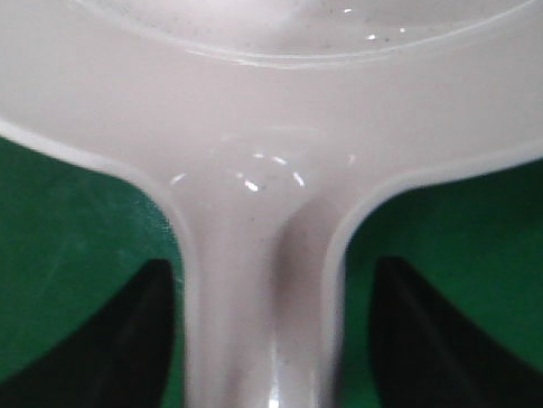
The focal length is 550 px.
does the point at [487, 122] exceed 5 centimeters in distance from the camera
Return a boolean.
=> true
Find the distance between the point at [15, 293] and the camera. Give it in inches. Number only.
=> 8
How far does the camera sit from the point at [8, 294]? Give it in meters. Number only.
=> 0.21
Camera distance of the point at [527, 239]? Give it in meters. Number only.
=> 0.16
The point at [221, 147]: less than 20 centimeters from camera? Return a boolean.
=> true
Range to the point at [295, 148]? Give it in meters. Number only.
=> 0.11
